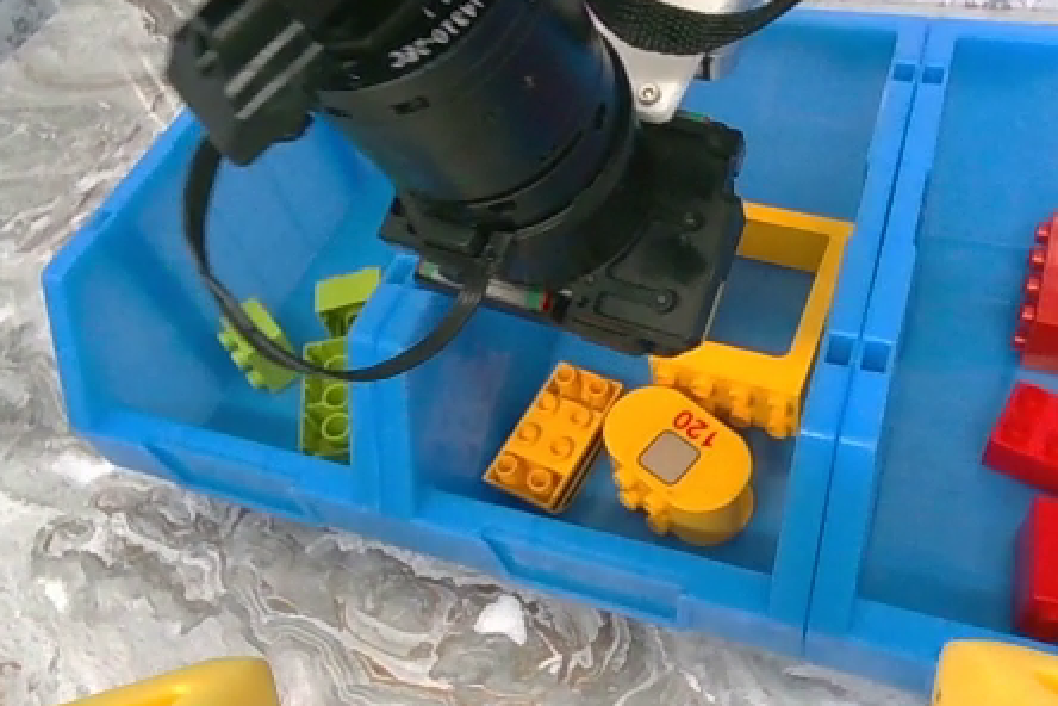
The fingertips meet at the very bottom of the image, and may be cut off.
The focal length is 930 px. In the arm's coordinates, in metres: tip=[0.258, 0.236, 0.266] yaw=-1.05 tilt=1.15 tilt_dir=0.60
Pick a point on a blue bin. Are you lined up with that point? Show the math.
Blue bin: at (615, 580)
Where the gripper would land if it went straight down: below the image
Gap right in the image ≈ -0.029 m
Gap up in the image ≈ 0.108 m
Image right, in the arm's axes = (cos(yaw), sin(yaw)) = (cos(-1.05), sin(-1.05)) = (0.498, -0.867)
Image up, in the arm's axes = (-sin(yaw), cos(yaw)) = (0.867, 0.498)
Move = gap right × image right + gap up × image up = -0.029 × (0.498, -0.867) + 0.108 × (0.867, 0.498) = (0.079, 0.079) m
New position = tip + move = (0.258, 0.236) + (0.079, 0.079) = (0.337, 0.315) m
Distance to move = √(0.079² + 0.079²) = 0.112 m
Lined up (within 0.02 m)? 0.112 ≥ 0.02, so no
